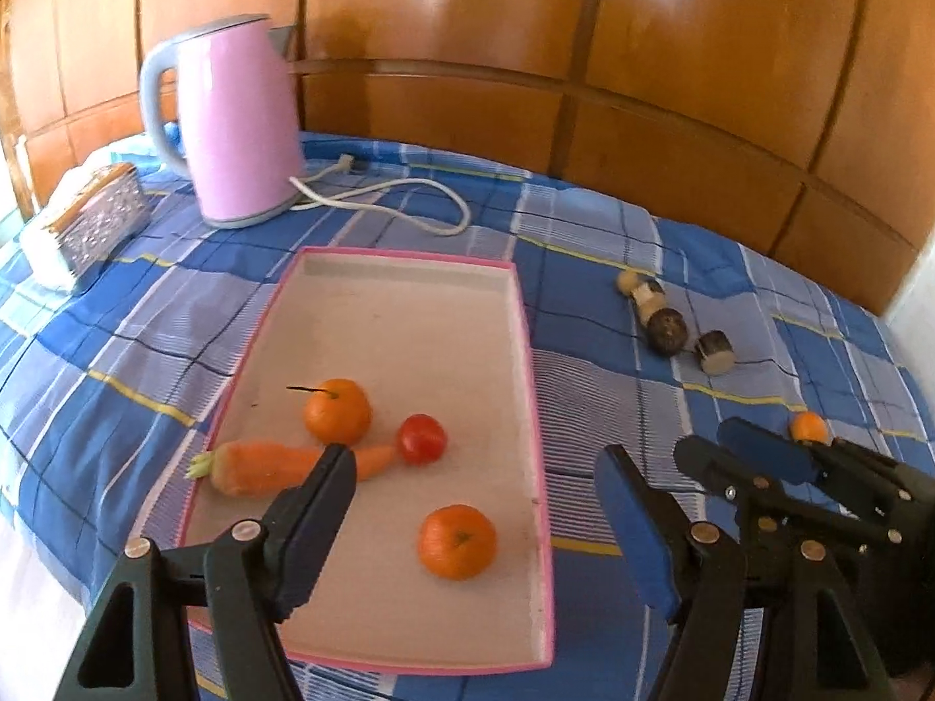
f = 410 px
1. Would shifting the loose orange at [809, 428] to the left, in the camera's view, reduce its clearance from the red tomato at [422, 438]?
Yes.
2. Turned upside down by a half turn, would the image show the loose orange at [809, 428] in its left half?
Yes.
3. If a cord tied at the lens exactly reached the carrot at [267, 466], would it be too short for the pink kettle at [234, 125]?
Yes.
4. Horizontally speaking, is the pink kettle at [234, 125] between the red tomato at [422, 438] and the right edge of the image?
No.
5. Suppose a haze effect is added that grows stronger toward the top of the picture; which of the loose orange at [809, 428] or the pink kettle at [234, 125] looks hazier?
The pink kettle.
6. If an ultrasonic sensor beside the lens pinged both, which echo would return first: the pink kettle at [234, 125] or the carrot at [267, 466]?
The carrot.
